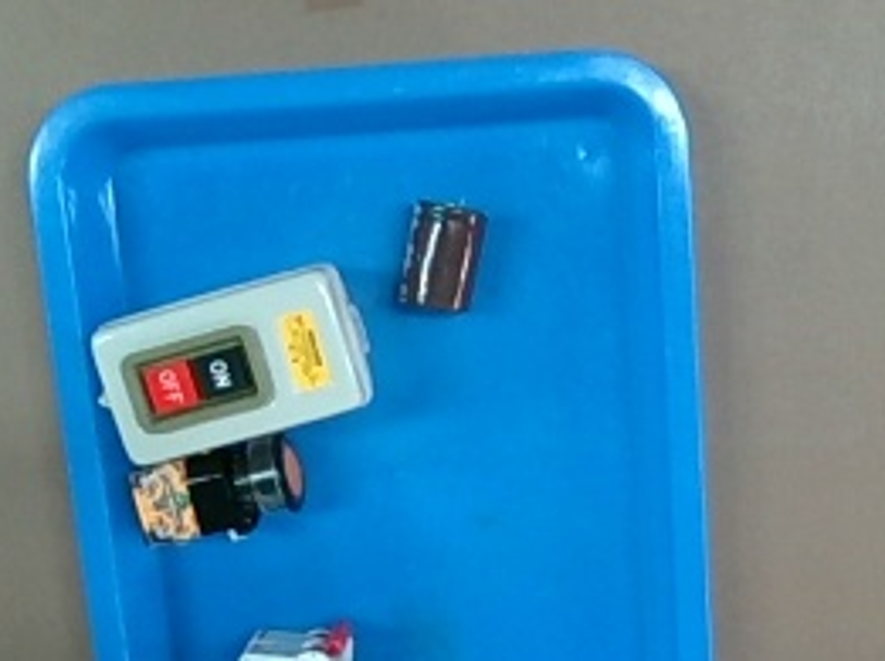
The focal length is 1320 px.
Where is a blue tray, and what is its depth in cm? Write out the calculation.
Location: (496, 523)
Endpoints: (72, 479), (701, 435)
Size in the image = √((701 − 72)² + (479 − 435)²) = 631 px
True size ≈ 26.2 cm
Distance from the camera = focal length × true size ÷ size in the image = 1320 × 26.2 ÷ 631 = 54.8 cm
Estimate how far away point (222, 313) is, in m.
0.51
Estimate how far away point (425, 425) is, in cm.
57.3
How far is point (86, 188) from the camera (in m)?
0.53
